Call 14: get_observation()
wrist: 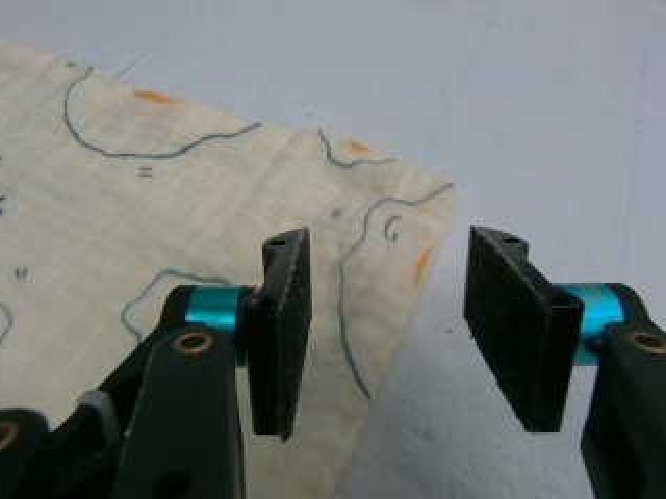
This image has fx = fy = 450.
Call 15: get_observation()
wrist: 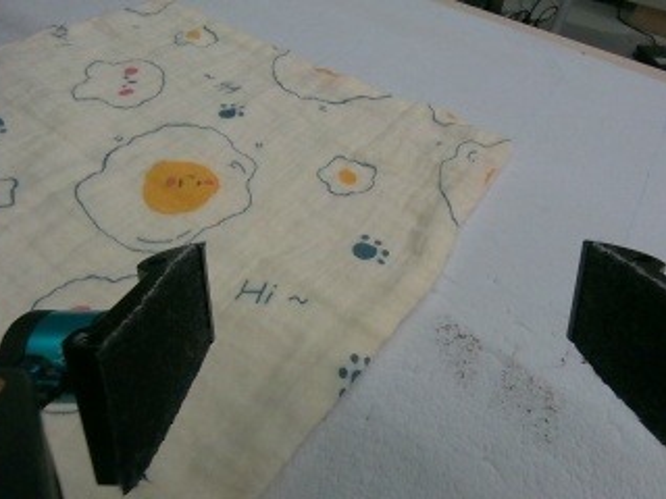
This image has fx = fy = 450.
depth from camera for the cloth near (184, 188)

around 20.9 cm

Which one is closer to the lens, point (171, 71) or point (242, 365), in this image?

point (242, 365)

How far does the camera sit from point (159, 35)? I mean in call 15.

around 30.6 cm

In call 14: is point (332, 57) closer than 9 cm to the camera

nope

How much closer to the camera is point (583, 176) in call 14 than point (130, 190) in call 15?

3.9 cm

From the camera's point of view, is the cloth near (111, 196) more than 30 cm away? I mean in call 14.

nope

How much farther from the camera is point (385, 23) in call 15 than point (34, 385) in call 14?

22.2 cm

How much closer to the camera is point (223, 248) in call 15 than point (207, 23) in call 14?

3.4 cm

